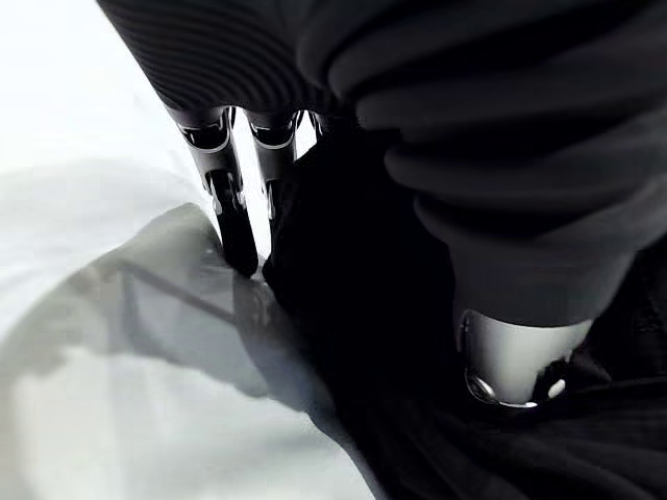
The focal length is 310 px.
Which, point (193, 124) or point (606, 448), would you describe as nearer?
point (606, 448)

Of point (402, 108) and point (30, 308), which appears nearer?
point (402, 108)

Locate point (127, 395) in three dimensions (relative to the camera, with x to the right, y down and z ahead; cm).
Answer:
(-4.7, 2.9, 6.9)

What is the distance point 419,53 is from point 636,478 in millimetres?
81

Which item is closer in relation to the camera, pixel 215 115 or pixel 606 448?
pixel 606 448

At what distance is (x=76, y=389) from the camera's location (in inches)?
2.70

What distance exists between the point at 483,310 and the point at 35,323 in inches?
4.11

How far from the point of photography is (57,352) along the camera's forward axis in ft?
0.24

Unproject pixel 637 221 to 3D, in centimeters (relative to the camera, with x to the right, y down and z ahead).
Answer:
(4.8, -0.6, 5.1)

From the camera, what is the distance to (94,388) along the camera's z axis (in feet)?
0.23

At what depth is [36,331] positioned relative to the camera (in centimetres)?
7.6

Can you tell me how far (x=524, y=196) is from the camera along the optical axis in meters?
0.05

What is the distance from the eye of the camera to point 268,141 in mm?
126

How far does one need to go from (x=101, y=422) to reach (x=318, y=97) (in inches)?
3.26

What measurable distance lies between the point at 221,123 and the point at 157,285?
5.2 cm

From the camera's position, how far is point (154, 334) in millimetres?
80

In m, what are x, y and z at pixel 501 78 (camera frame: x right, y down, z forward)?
(0.023, -0.026, 0.046)

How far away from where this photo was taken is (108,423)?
0.07 metres

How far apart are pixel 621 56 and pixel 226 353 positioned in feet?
0.30

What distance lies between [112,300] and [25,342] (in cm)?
1.9

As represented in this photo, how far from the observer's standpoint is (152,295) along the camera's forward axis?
0.285ft
